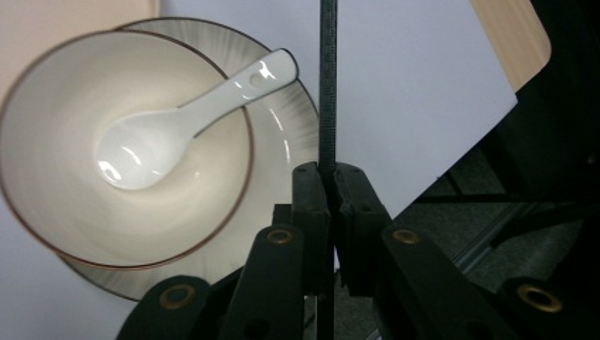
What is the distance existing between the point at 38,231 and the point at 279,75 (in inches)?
5.26

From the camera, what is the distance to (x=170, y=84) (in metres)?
0.178

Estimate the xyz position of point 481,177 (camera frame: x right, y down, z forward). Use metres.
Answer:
(0.629, 0.029, 1.056)

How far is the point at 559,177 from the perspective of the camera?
0.671 meters

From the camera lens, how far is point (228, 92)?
15.3 cm

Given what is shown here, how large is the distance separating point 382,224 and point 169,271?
179 mm

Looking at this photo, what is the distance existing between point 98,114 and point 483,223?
4.059ft

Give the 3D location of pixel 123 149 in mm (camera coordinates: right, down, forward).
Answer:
(-105, -12, 183)

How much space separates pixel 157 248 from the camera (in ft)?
0.557

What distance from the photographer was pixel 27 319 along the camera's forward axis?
19.9cm

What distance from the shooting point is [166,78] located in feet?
0.574

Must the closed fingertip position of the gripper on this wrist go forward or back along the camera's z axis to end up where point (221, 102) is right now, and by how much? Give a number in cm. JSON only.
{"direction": "forward", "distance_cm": 4.4}

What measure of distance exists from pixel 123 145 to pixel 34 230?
0.205 ft

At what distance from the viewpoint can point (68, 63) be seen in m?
0.146

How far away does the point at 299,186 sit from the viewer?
0.092 metres

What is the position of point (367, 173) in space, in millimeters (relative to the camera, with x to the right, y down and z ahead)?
(57, 3, 261)

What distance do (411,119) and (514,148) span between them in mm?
507

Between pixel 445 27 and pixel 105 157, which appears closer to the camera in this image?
pixel 105 157

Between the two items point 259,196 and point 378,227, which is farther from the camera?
point 259,196

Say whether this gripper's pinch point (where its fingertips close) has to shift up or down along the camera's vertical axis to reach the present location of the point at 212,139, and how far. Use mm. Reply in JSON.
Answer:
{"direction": "up", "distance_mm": 26}

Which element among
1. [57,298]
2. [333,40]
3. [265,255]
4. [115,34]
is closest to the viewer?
[265,255]

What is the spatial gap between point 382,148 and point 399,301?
8.38 inches

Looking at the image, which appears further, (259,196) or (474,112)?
(474,112)

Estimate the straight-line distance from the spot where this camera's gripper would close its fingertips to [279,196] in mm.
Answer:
120

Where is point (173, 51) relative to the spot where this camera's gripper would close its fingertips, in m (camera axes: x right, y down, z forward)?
(-0.073, -0.067, 0.044)

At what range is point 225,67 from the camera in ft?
0.685

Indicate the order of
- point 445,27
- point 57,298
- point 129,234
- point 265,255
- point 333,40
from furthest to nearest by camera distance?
point 445,27
point 57,298
point 129,234
point 333,40
point 265,255
